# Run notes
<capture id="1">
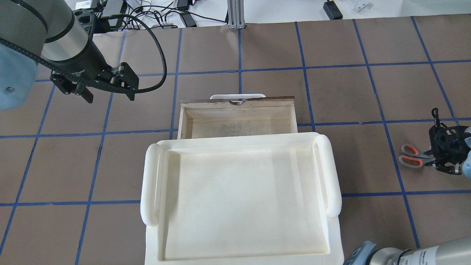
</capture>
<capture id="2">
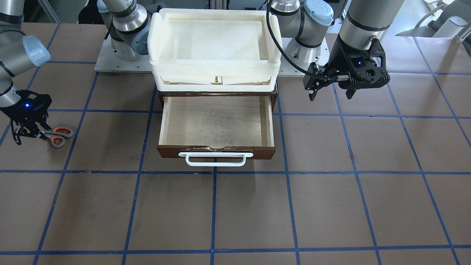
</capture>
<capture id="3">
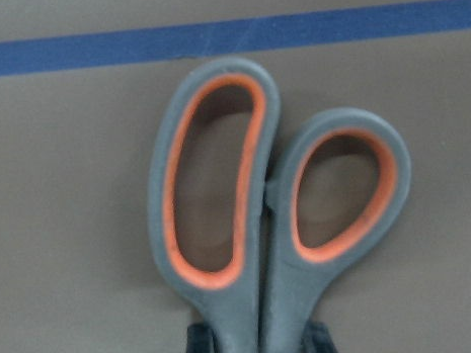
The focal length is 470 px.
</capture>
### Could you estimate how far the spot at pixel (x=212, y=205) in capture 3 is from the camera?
0.150 metres

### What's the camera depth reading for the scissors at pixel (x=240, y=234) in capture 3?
0.141 metres

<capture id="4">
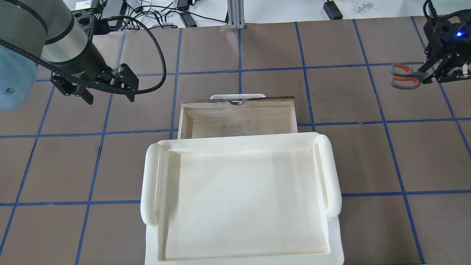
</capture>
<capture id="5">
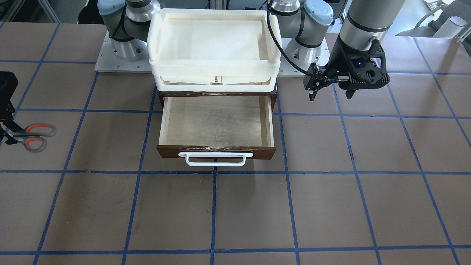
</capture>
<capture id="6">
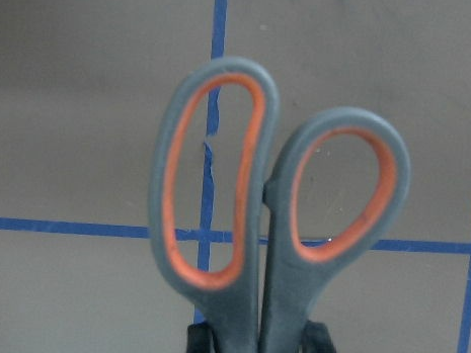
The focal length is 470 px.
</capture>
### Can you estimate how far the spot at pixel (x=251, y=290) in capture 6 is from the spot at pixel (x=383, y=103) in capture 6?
0.299 metres

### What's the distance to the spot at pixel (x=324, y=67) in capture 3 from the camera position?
0.150 metres

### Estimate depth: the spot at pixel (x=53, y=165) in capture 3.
0.145 metres

